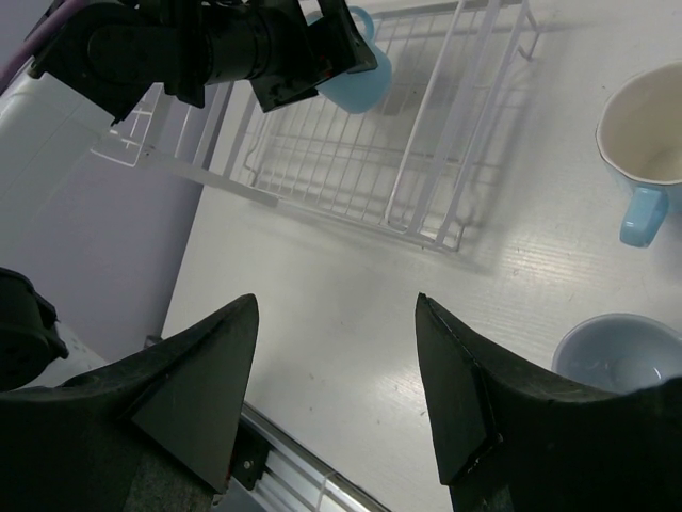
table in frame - Yes
